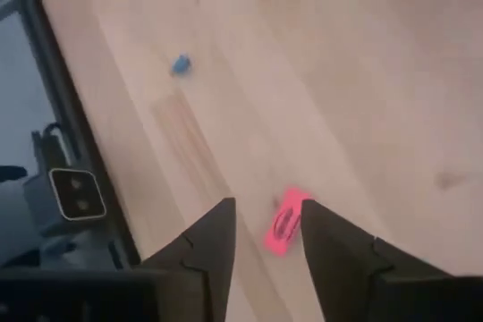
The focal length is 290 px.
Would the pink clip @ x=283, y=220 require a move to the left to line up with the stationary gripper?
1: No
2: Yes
2: Yes
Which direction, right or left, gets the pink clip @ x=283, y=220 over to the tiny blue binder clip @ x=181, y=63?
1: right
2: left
2: left
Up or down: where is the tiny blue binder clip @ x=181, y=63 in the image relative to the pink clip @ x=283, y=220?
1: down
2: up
2: up
